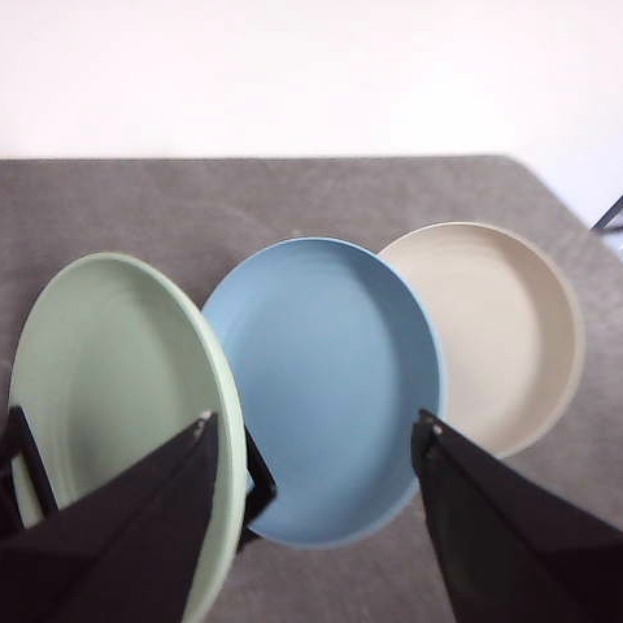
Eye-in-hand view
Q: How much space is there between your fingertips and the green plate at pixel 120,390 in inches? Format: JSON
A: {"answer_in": 9.0}
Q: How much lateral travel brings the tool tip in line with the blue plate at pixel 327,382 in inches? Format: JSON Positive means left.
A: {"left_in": -0.3}
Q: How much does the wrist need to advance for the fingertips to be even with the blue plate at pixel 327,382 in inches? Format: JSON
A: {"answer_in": 9.5}
